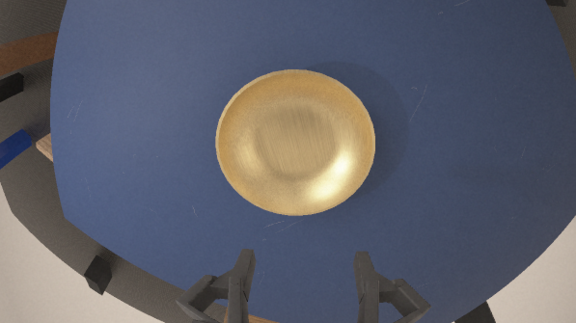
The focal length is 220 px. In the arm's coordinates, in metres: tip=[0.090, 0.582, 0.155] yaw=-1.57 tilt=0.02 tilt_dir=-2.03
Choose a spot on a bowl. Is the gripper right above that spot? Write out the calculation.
Bowl: at (295, 142)
Spot straight below the gripper: (303, 156)
Error right in the image ≈ -0.009 m
Error up in the image ≈ 0.017 m
Image right, in the arm's axes = (cos(yaw), sin(yaw)) = (cos(-1.57), sin(-1.57)) = (0.001, -1.000)
Image up, in the arm's axes = (-sin(yaw), cos(yaw)) = (1.000, 0.001)
Move = error right × image right + error up × image up = -0.009 × (0.001, -1.000) + 0.017 × (1.000, 0.001) = (0.017, 0.009) m
Target = tip + move = (0.090, 0.582) + (0.017, 0.009) = (0.107, 0.591) m
Length of the move = √(0.017² + 0.009²) = 0.019 m
Lined up (within 0.02 m)? 0.019 < 0.02, so yes
